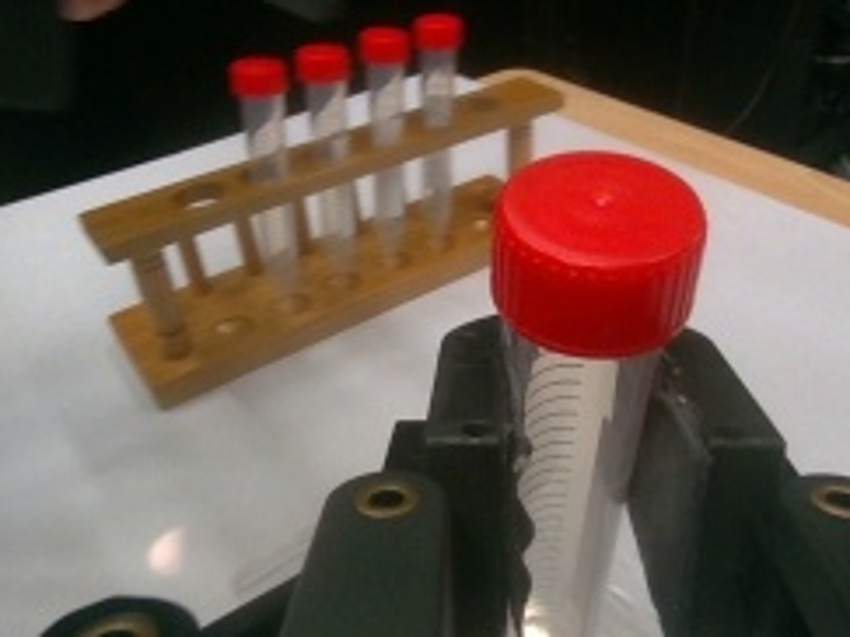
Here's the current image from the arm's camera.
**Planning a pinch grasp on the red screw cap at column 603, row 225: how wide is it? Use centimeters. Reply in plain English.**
The estimated width of the red screw cap at column 603, row 225 is 1.7 cm.

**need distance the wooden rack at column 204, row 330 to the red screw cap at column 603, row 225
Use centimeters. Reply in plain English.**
A string stretched from the wooden rack at column 204, row 330 to the red screw cap at column 603, row 225 would measure 33.7 cm.

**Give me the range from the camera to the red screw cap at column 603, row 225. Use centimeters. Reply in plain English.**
The red screw cap at column 603, row 225 appears at a camera distance of 6.0 cm.

